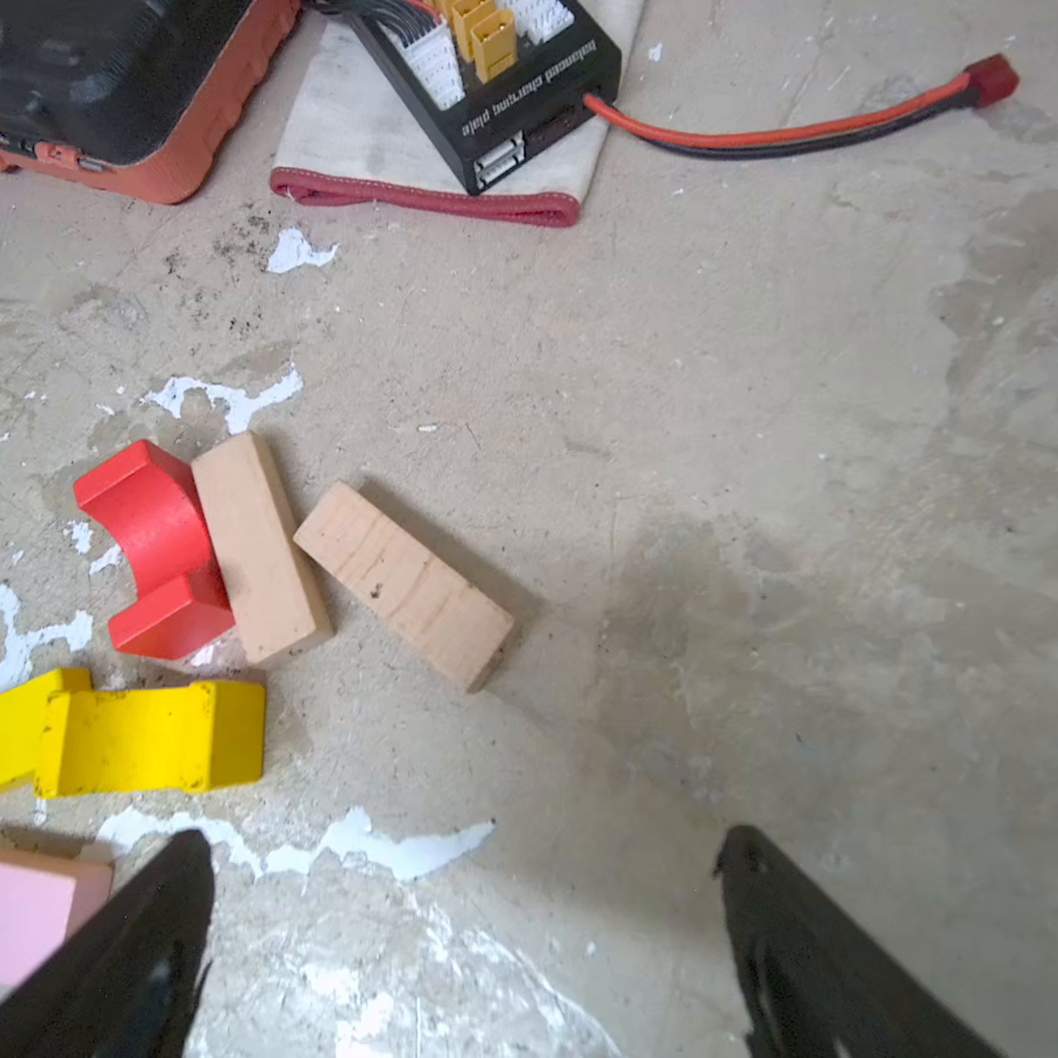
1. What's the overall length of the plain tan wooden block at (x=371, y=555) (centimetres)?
roughly 7.6 centimeters
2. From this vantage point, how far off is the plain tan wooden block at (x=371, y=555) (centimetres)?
roughly 19.0 centimeters
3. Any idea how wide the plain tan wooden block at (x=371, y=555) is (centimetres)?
roughly 2.4 centimeters
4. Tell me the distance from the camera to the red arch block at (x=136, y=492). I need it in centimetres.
roughly 20.7 centimeters
